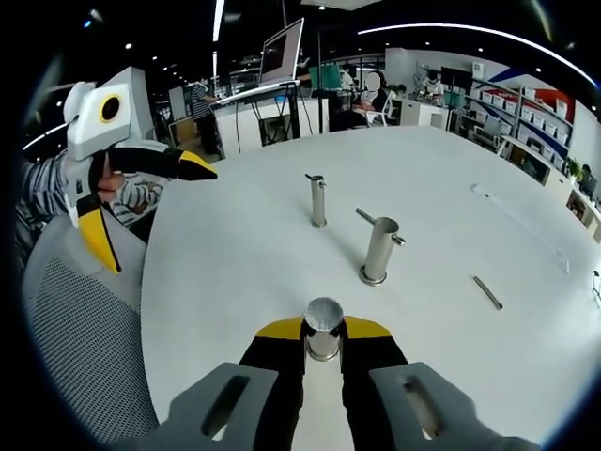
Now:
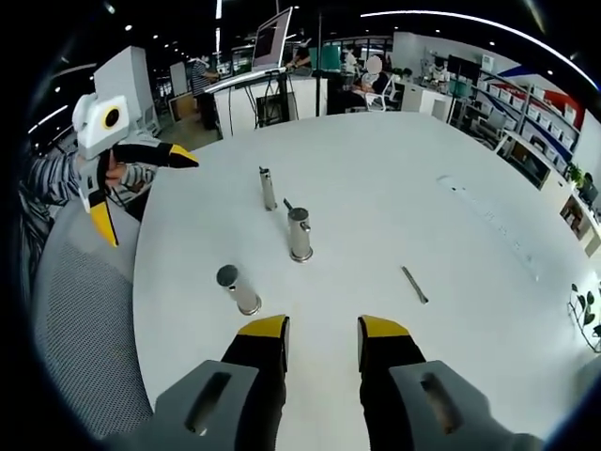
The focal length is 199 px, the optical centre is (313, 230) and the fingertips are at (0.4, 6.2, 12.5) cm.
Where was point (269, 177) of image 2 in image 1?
[322, 185]
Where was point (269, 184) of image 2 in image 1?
[322, 195]
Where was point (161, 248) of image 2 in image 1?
[174, 274]
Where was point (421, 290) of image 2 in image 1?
[495, 298]
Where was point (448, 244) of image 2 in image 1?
[501, 249]
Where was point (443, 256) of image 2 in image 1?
[501, 261]
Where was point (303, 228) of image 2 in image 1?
[396, 241]
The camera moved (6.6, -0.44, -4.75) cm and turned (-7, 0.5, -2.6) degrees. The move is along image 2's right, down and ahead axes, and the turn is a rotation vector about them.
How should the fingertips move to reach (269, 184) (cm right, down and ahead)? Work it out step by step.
Match in image 1: (322, 195)
Lens distortion: small
Corrected for the turn = (322, 195) rotated by (7, -0.5, 2.6) degrees = (323, 170)
Parallax in x = 323 - 269 = 54 px
Pixels from centre = 323 - 313 = 10 px
Depth = (focal length * move right - pixels from centre * move ahead) / parallax = (199 * 6.6 - 10 * (-4.75)) / 54 = (1313.4 - (-47.5)) / 54 = 1360.9 / 54 = 25.2 cm
Right of the camera: about -5.6 cm
Down from the camera: about -6.0 cm
From the fingertips = (right, down, depth) - fingertips = (-5.6, -6.0, 25.2) - (0.4, 6.2, 12.5) = (-6.0, -12.2, 12.7) cm
Between the fingers? no
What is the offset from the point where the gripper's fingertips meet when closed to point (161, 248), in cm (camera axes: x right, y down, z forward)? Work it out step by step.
Match in image 1: (174, 274)
Lens distortion: too large to triangulate
Estimated depth: about 23.6 cm
Right of the camera: about -22.8 cm
Down from the camera: about 2.8 cm
From the fingertips = (right, down, depth) - fingertips = (-22.8, 2.8, 23.6) - (0.4, 6.2, 12.5) = (-23.2, -3.4, 11.1) cm
Between the fingers? no
